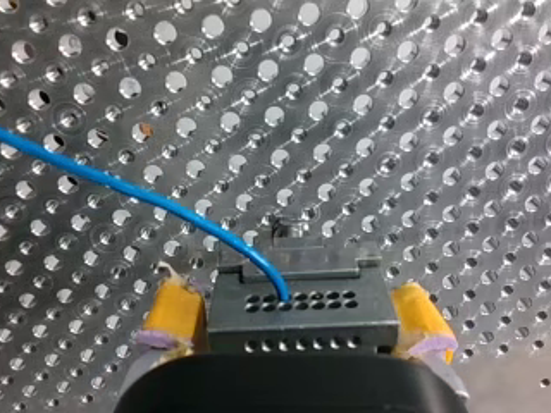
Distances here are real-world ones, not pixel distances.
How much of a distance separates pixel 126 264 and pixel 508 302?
0.204 m

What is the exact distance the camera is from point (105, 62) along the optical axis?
0.739 feet

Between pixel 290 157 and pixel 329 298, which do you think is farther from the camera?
pixel 290 157

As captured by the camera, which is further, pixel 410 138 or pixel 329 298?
pixel 410 138

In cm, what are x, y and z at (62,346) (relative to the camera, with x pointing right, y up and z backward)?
(-11.7, -7.7, -28.7)

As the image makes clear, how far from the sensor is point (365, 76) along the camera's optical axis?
22.8 centimetres

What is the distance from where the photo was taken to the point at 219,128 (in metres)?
0.237

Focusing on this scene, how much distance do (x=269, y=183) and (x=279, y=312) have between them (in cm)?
13.6

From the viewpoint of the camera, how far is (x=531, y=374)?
300 millimetres

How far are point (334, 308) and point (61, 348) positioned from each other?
222mm

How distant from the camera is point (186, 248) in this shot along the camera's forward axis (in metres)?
0.262

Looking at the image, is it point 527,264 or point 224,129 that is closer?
point 224,129

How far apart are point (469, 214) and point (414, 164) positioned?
1.59 inches

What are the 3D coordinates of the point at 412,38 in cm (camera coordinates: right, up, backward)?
(5.8, 7.1, -22.2)

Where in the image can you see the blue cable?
[93, 178]

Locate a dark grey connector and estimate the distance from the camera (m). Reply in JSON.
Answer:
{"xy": [324, 320], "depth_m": 0.113}

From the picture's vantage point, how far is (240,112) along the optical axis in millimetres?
234

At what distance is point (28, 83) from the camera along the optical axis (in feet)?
0.746

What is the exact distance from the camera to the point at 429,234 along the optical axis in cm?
26.3
